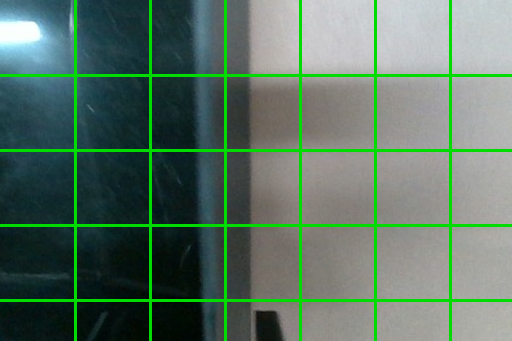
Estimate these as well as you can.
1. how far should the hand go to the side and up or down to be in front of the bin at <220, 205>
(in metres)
right by 0.010 m, then up by 0.043 m
